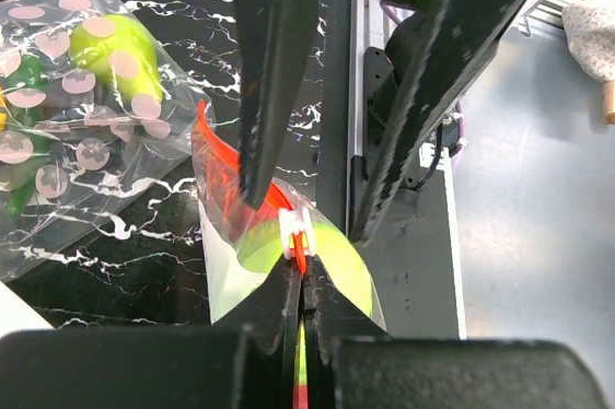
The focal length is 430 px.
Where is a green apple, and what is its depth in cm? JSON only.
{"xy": [112, 45], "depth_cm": 36.6}
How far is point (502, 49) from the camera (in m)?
0.664
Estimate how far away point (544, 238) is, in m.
0.532
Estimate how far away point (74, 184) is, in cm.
34.7
